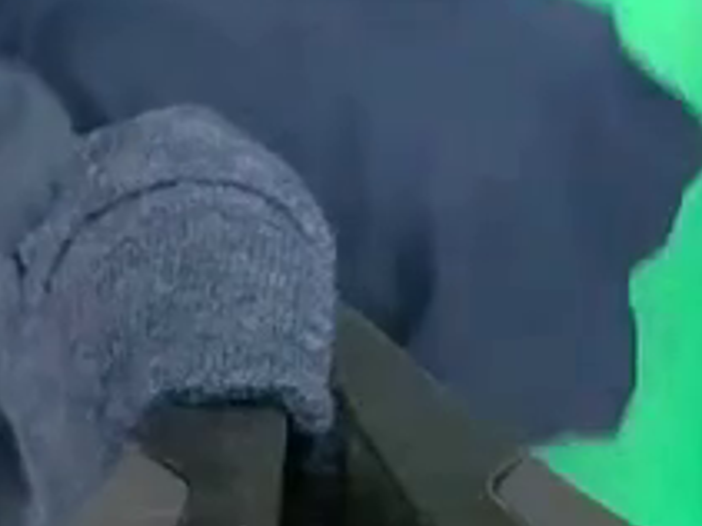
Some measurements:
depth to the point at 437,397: 87 mm
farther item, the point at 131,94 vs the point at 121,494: the point at 131,94
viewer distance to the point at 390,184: 366 mm
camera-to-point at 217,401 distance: 83 mm
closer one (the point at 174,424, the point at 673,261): the point at 174,424
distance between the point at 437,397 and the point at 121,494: 28 mm
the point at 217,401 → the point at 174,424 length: 5 mm
